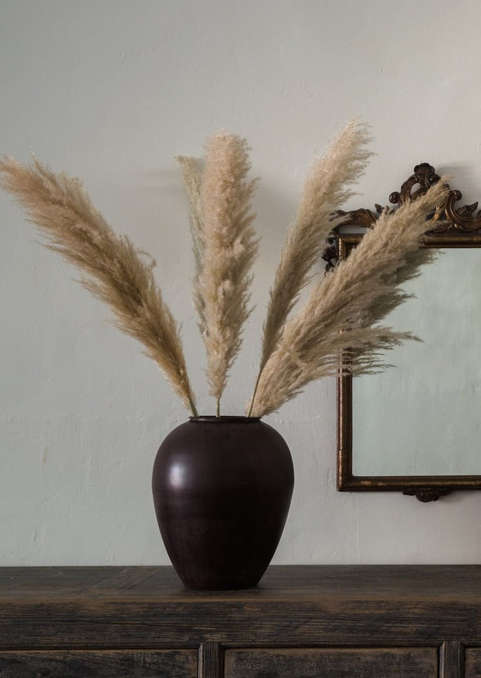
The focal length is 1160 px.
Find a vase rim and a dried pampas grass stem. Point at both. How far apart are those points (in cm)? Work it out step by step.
Vase rim: pixel (224, 419), depth ≈ 211.4 cm
Dried pampas grass stem: pixel (314, 226), depth ≈ 211.1 cm
Gap across the image ≈ 38.6 cm
Depth gap = 211.4 - 211.1 = 0.3 cm
Total distance = √(gap across the image² + depth gap²) = √(38.6² + 0.3²) = 38.6 cm
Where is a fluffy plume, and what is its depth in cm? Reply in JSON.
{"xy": [226, 253], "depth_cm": 203.9}
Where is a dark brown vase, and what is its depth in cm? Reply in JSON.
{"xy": [222, 499], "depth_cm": 205.1}
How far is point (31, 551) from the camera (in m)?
2.416
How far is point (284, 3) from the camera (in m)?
2.512
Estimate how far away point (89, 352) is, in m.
2.460
